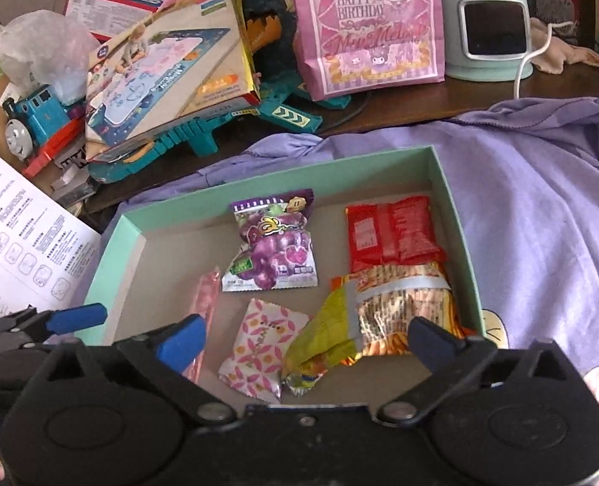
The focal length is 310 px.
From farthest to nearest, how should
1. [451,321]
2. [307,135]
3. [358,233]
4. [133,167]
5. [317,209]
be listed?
[133,167]
[307,135]
[317,209]
[358,233]
[451,321]

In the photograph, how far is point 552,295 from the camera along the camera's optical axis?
194mm

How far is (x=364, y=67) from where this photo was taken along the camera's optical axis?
0.371 metres

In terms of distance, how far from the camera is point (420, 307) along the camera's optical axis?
0.629 ft

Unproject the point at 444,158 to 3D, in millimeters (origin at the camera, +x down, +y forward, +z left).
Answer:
(-95, 319, -162)

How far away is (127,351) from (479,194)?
12.12 inches

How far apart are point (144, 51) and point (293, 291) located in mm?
446

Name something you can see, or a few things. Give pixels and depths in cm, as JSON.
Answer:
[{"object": "flowered sachet", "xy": [260, 344], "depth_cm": 24.8}, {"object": "orange-and-yellow snack bag", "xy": [396, 306], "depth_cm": 19.7}, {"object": "red packet", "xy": [392, 230], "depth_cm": 26.6}]

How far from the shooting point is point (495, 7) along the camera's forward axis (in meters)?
0.281

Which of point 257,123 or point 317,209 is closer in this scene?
point 317,209

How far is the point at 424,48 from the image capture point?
361mm

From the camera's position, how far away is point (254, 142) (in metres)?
0.444

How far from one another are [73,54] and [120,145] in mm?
279

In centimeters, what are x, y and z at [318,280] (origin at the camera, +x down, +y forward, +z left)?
(3.3, 27.9, -1.7)

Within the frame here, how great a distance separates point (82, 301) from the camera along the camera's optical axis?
15.04 inches

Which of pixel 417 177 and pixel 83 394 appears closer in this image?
pixel 83 394

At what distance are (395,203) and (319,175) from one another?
0.078m

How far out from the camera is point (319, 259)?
0.960 feet
